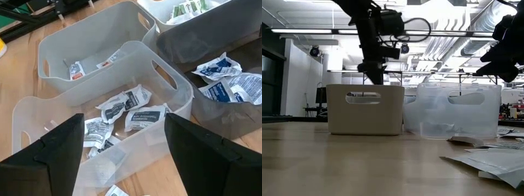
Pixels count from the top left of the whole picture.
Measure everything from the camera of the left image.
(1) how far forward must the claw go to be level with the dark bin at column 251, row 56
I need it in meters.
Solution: about 0.187m
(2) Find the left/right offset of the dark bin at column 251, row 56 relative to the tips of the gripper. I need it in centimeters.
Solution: right by 19.6cm
